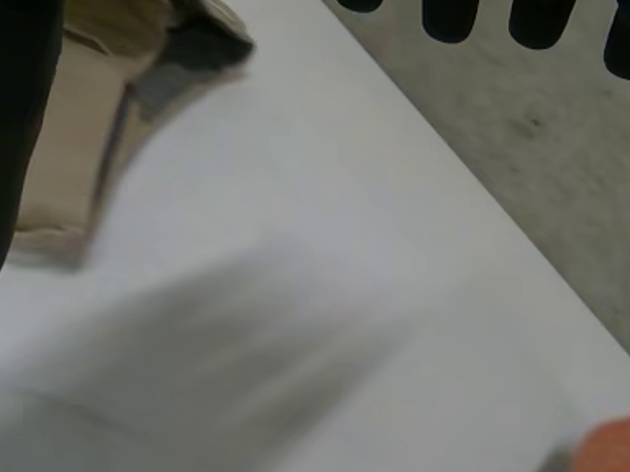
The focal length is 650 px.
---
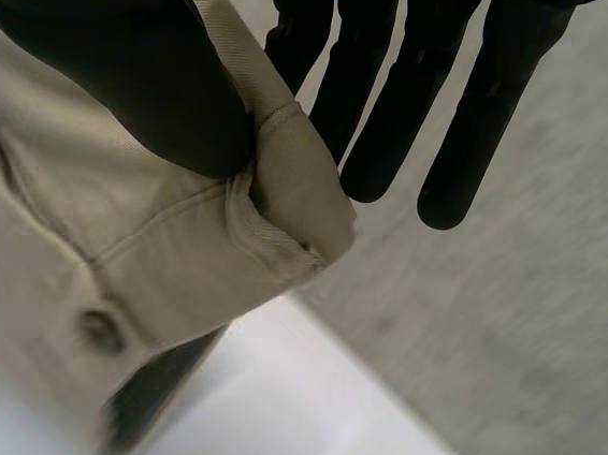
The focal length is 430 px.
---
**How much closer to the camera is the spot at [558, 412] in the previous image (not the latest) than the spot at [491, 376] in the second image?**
12.0 cm

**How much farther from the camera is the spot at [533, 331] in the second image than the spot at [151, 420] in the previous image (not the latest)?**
27.7 cm

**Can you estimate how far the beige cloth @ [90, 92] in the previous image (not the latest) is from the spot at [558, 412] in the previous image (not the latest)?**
Around 35.2 cm

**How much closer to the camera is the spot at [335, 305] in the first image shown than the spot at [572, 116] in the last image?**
13.6 cm

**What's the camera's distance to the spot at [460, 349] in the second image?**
Around 56.6 cm

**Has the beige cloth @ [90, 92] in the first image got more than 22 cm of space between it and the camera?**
Yes

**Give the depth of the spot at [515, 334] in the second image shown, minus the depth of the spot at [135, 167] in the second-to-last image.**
21.2 cm

